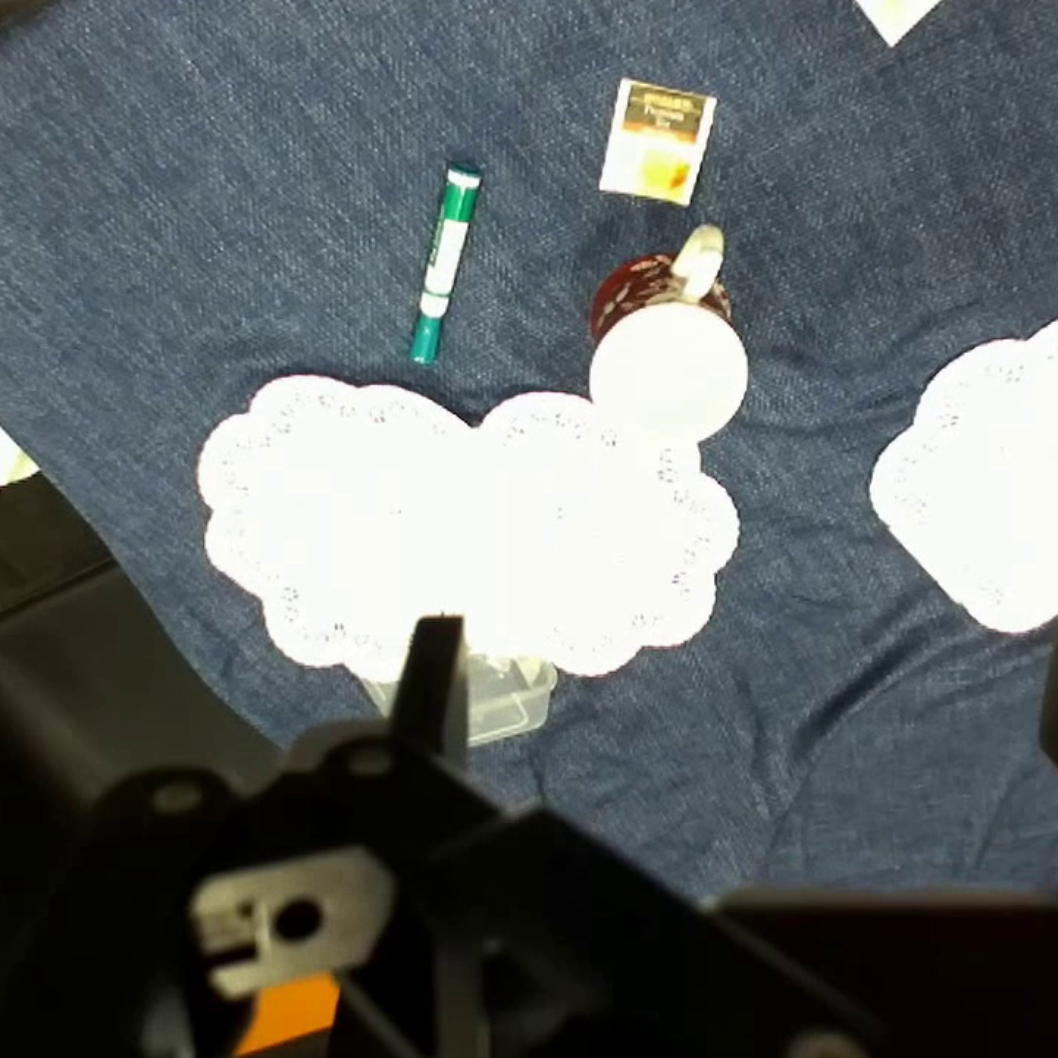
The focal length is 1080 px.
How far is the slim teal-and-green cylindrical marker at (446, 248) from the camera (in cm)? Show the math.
True size: about 13.4 cm
Endpoints: (421, 364), (465, 167)
Size in pixels = sqrt((465 - 421)^2 + (364 - 167)^2) = 202 px
Distance = focal length * true size / size in pixels = 1080 * 13.4 / 202 = 71.6 cm
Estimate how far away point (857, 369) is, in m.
0.744
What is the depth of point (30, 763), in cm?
115.2
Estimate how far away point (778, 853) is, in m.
1.004
